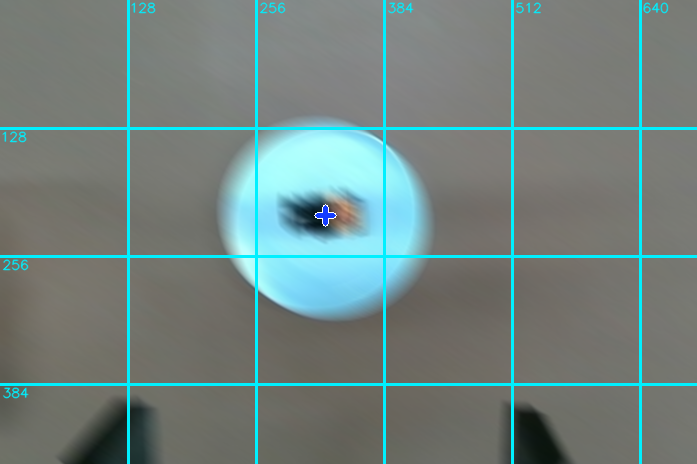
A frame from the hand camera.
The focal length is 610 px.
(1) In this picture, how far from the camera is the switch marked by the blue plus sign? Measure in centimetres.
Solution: 55.4 centimeters
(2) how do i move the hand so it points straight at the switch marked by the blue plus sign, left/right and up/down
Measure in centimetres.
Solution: Left by 3.1 centimeters, then up by 0.2 centimeters
